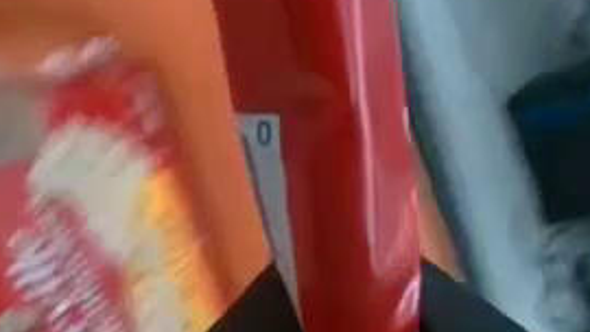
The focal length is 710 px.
**How far back from the lens is pixel 525,103 in millimetres? Number only.**
2406

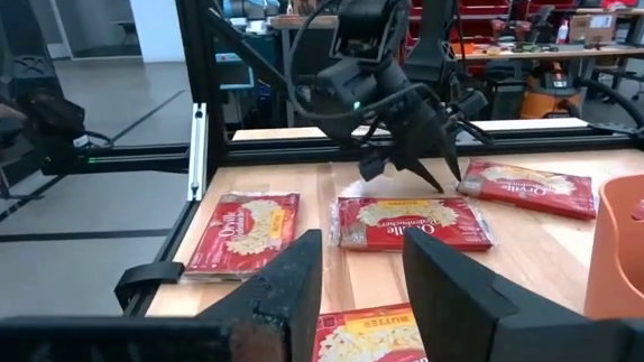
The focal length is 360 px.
**How far back from the lens is pixel 66,37 in millimetres? Number only.**
4608

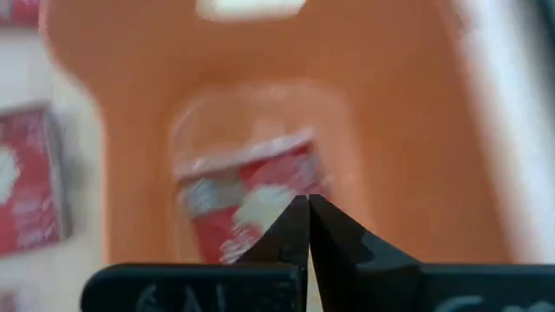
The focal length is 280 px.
**How far back from the lens is pixel 118,35 in millimetres? Number only.**
126

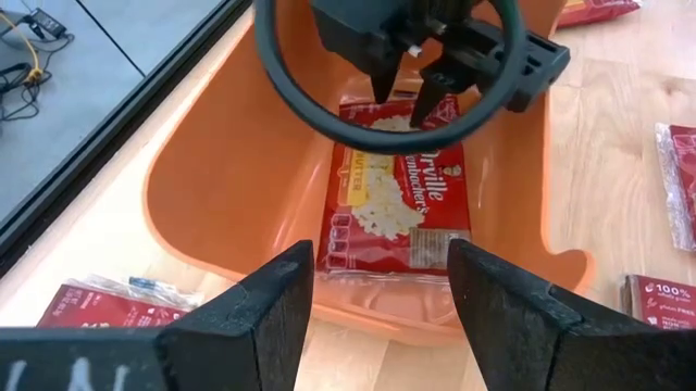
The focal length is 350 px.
**How far back from the lens is pixel 597,355 in millimetres? Number only.**
51

